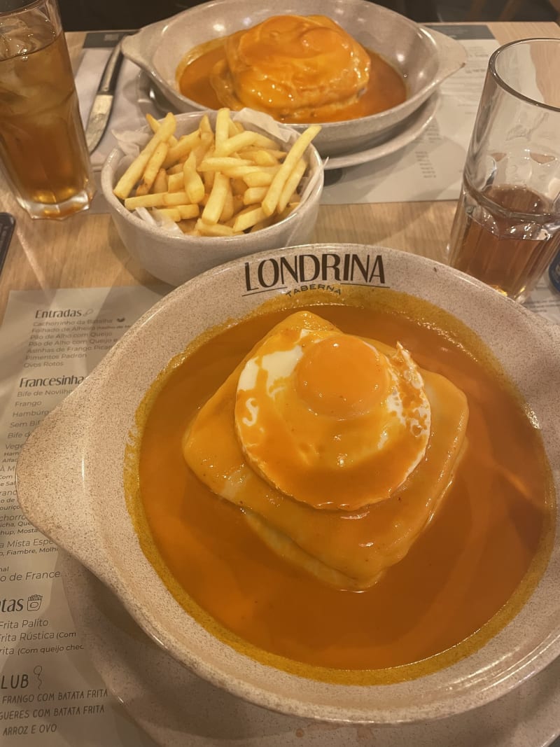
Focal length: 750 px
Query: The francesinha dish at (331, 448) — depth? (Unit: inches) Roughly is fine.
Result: Somewhere near 15 inches.
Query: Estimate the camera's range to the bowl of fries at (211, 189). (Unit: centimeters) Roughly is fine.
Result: Approximately 46 centimeters.
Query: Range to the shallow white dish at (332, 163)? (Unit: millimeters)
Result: Close to 523 millimeters.
